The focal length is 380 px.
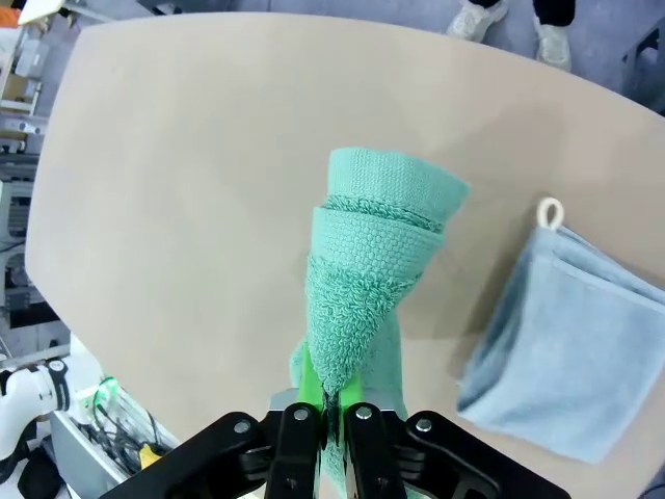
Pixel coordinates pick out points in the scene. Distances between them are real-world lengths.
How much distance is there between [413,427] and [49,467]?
288.2 centimetres

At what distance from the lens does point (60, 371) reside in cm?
67.6

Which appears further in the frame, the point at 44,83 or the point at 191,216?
the point at 44,83

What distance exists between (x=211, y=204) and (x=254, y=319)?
0.147 m

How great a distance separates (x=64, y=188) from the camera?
0.599 metres

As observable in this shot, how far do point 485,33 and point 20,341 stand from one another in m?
3.266

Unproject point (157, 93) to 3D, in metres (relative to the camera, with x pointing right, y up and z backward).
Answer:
(-0.260, 0.240, -0.477)

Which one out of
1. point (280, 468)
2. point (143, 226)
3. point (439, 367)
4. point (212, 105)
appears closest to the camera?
point (280, 468)

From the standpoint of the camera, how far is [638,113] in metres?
0.248

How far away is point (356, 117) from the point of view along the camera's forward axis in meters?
0.358

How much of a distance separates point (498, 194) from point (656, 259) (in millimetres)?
166

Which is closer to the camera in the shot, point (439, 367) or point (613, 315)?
point (613, 315)

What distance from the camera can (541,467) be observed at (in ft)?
0.966

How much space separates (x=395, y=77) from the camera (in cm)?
34.0

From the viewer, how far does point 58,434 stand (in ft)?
2.783

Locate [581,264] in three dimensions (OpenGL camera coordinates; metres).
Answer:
(0.202, -0.007, -0.263)

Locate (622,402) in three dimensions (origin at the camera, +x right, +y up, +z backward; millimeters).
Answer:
(252, -128, -241)

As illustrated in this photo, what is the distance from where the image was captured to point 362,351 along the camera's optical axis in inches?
4.65

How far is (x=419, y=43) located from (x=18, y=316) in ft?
8.199

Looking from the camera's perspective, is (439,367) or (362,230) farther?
(439,367)

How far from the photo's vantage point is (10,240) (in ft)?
5.087

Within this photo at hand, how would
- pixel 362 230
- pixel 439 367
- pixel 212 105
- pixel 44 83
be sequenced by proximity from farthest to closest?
pixel 44 83
pixel 212 105
pixel 439 367
pixel 362 230

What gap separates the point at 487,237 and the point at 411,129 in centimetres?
12.2
